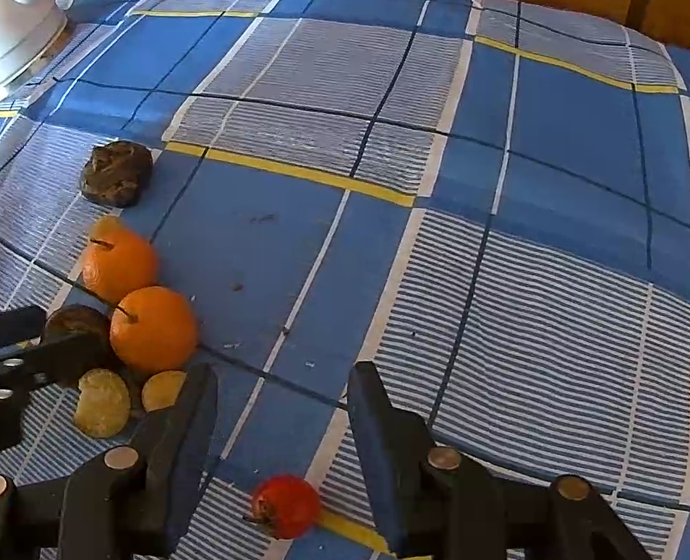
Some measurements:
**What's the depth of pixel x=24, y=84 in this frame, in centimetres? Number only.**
34.3

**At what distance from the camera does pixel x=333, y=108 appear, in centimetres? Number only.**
26.4

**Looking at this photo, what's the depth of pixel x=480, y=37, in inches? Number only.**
11.2

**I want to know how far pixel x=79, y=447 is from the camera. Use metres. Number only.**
0.181

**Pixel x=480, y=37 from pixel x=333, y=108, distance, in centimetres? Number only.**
13.2

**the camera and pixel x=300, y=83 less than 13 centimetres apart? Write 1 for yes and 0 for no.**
0

